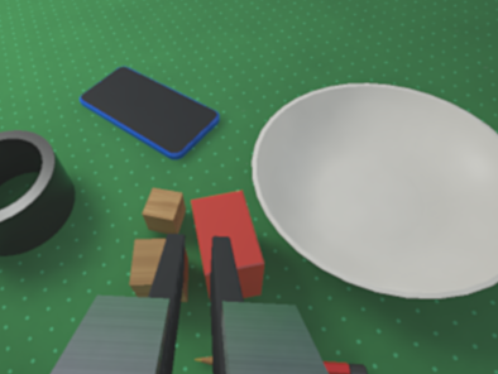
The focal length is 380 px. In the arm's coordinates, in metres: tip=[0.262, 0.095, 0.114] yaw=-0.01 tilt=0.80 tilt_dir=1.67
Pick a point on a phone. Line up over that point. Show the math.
Phone: pixel (151, 111)
Where the gripper would land if lowered straight down: (213, 332)
Error right in the image ≈ -0.066 m
Error up in the image ≈ 0.207 m
Image right, in the arm's axes = (cos(yaw), sin(yaw)) = (cos(-0.01), sin(-0.01)) = (1.000, -0.010)
Image up, in the arm's axes = (-sin(yaw), cos(yaw)) = (0.010, 1.000)
Move = error right * image right + error up * image up = -0.066 * (1.000, -0.010) + 0.207 * (0.010, 1.000) = (-0.064, 0.208) m
Goal = tip + move = (0.262, 0.095) + (-0.064, 0.208) = (0.198, 0.303) m
Distance to move = sqrt((-0.064)^2 + 0.208^2) = 0.218 m
Lined up before moving (within 0.02 m)? 0.218 >= 0.02, so no
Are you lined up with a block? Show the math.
Block: pixel (240, 231)
Where the gripper would land if lowered straight down: (213, 332)
Error right in the image ≈ 0.020 m
Error up in the image ≈ 0.046 m
Image right, in the arm's axes = (cos(yaw), sin(yaw)) = (cos(-0.01), sin(-0.01)) = (1.000, -0.010)
Image up, in the arm's axes = (-sin(yaw), cos(yaw)) = (0.010, 1.000)
Move = error right * image right + error up * image up = 0.020 * (1.000, -0.010) + 0.046 * (0.010, 1.000) = (0.020, 0.046) m
Goal = tip + move = (0.262, 0.095) + (0.020, 0.046) = (0.282, 0.141) m
Distance to move = sqrt(0.020^2 + 0.046^2) = 0.050 m
Lined up (within 0.02 m)? 0.050 >= 0.02, so no
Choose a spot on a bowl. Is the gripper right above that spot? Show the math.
Bowl: pixel (391, 190)
Where the gripper would land if lowered straight down: (213, 332)
Error right in the image ≈ 0.141 m
Error up in the image ≈ 0.110 m
Image right, in the arm's axes = (cos(yaw), sin(yaw)) = (cos(-0.01), sin(-0.01)) = (1.000, -0.010)
Image up, in the arm's axes = (-sin(yaw), cos(yaw)) = (0.010, 1.000)
Move = error right * image right + error up * image up = 0.141 * (1.000, -0.010) + 0.110 * (0.010, 1.000) = (0.142, 0.109) m
Goal = tip + move = (0.262, 0.095) + (0.142, 0.109) = (0.404, 0.204) m
Distance to move = sqrt(0.142^2 + 0.109^2) = 0.179 m
Lined up (within 0.02 m)? 0.179 >= 0.02, so no
